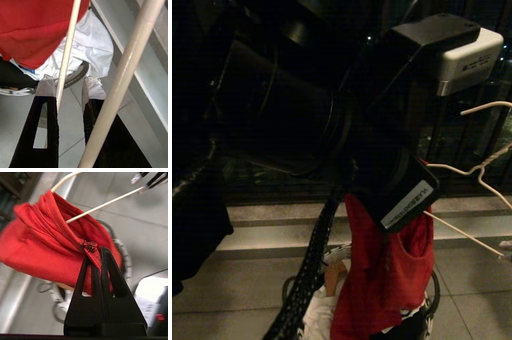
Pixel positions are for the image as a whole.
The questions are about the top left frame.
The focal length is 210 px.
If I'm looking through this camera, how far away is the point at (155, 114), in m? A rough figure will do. 0.93m
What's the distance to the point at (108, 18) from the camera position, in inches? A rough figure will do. 34in
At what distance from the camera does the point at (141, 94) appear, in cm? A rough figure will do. 93cm
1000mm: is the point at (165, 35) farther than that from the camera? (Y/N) N
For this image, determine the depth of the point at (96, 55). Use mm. 488mm
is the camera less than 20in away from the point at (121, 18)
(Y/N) N
